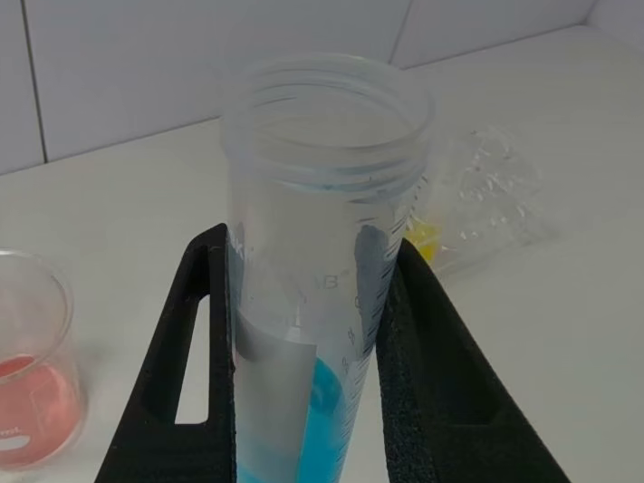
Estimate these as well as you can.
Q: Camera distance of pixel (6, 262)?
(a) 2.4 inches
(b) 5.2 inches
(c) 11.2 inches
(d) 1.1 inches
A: (c) 11.2 inches
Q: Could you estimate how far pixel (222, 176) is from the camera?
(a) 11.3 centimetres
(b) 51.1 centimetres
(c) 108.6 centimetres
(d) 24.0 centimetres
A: (b) 51.1 centimetres
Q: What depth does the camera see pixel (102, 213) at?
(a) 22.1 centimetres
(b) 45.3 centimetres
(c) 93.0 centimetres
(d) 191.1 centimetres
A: (b) 45.3 centimetres
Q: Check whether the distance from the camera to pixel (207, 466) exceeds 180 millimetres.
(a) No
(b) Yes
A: (a) No
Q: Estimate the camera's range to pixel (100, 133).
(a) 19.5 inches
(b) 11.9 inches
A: (a) 19.5 inches
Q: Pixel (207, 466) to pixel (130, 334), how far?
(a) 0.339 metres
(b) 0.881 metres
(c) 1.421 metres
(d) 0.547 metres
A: (a) 0.339 metres
